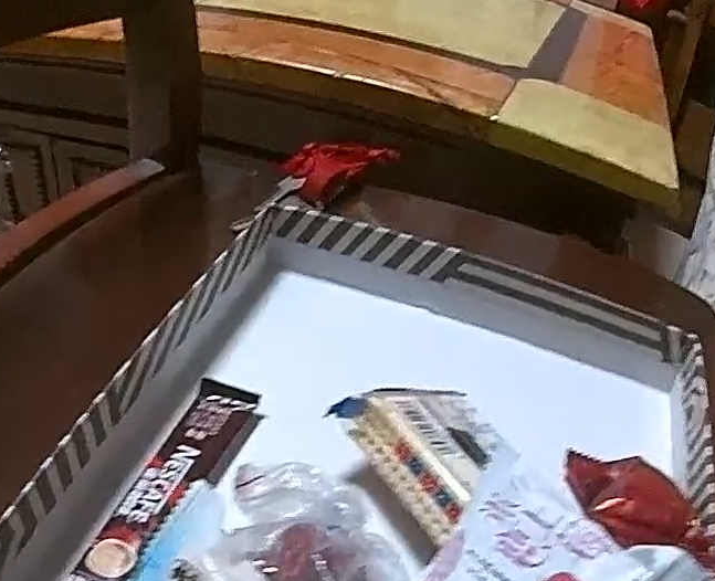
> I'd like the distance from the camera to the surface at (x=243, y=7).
Approx. 75 centimetres
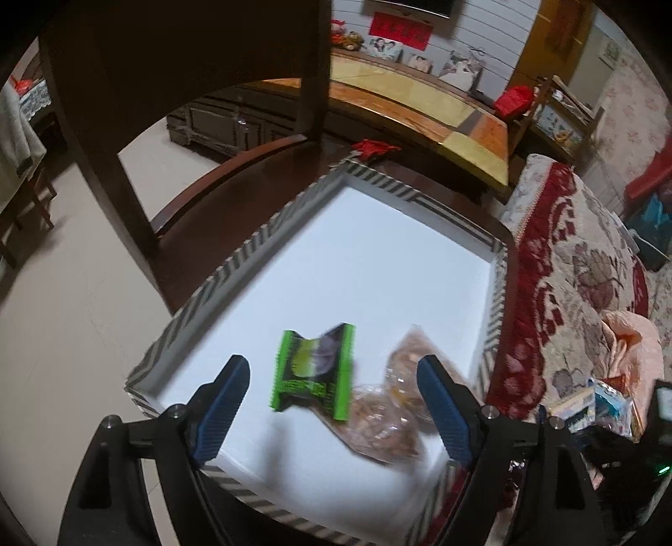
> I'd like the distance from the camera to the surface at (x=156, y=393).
Approx. 15 centimetres
